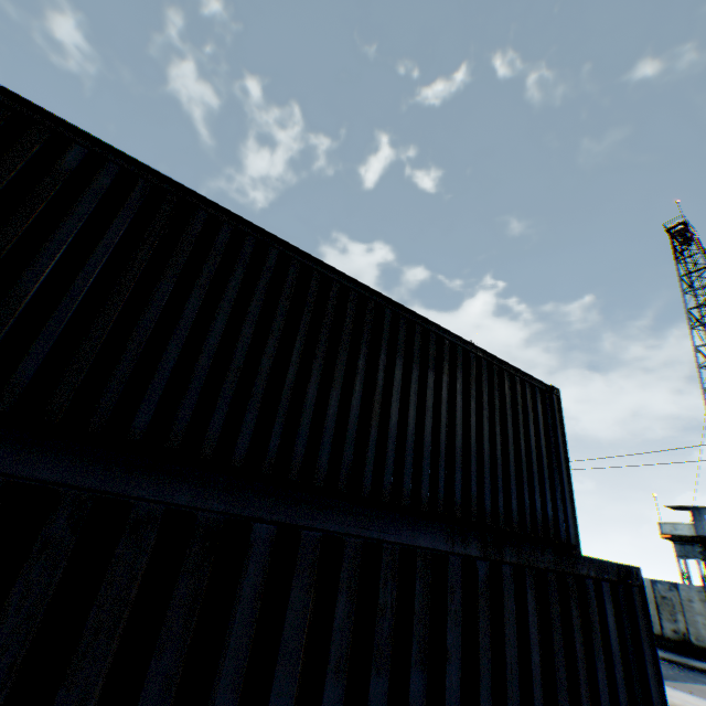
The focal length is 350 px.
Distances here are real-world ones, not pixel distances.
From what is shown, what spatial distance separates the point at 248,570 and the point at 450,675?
156 cm

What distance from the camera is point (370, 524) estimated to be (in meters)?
2.29

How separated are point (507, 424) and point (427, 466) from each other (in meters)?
2.02

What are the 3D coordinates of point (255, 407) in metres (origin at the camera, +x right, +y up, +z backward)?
(-1.00, -0.56, -3.62)

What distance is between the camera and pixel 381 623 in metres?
2.13

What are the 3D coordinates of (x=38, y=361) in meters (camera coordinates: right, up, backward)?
(-2.49, -0.07, -2.79)

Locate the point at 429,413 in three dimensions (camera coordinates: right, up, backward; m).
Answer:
(1.07, -0.84, -4.93)

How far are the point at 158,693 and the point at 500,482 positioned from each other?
4.83 meters

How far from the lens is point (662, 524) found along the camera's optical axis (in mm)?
24469

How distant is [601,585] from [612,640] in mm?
430

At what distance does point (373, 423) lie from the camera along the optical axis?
435 centimetres

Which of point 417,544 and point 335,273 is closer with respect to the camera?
point 417,544

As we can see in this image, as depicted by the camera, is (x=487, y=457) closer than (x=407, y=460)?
No

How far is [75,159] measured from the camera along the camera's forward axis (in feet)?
11.3

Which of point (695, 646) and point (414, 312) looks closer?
point (414, 312)

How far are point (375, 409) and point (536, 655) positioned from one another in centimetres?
261

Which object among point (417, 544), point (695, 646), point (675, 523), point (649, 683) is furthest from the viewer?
point (675, 523)

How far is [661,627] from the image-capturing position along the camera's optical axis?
66.3 ft

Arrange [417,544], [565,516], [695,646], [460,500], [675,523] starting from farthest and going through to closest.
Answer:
1. [675,523]
2. [695,646]
3. [565,516]
4. [460,500]
5. [417,544]

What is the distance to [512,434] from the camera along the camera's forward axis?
228 inches

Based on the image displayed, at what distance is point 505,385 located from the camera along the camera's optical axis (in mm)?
6137

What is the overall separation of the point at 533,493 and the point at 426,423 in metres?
2.38

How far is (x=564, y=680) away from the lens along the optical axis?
9.11 ft
